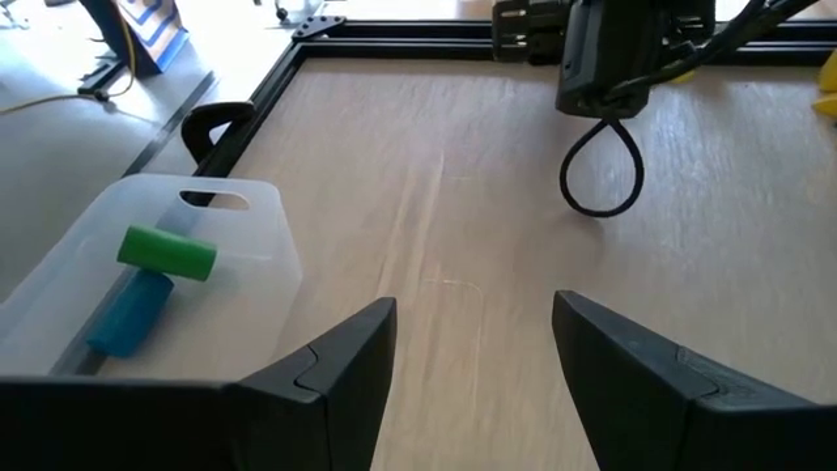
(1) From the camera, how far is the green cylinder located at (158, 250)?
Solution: Somewhere near 31.0 centimeters.
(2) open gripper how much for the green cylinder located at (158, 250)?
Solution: 3.0 centimeters wide.
